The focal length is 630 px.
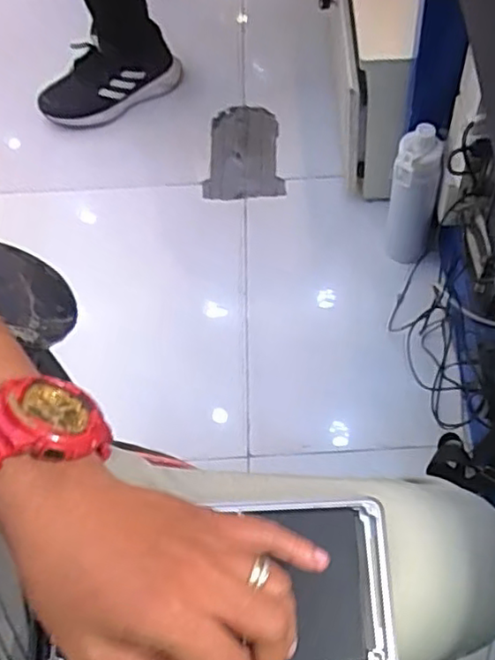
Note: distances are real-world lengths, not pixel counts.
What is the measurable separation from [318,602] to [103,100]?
1379 millimetres

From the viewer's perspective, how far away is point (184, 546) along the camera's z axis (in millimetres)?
295

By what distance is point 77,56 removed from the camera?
1.55 metres

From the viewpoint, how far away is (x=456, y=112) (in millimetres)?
1077

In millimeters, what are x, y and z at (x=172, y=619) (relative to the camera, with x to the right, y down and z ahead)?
(-33, 130, 266)

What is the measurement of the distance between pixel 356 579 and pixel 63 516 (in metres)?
0.18

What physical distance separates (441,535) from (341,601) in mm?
97

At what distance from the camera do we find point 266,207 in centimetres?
143.8

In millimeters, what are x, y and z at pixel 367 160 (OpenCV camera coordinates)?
(245, -317, 1288)

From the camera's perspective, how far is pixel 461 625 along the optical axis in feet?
1.33

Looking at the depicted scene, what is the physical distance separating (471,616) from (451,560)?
47 millimetres

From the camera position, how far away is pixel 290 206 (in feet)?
4.80

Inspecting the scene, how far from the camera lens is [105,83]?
1.51m

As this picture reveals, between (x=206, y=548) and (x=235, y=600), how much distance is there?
29 millimetres

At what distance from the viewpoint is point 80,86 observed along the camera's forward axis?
153.0 cm

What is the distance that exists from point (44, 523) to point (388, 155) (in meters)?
1.12

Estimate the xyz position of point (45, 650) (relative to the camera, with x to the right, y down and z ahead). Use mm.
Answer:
(-113, 183, 345)

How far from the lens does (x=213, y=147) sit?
1545 millimetres
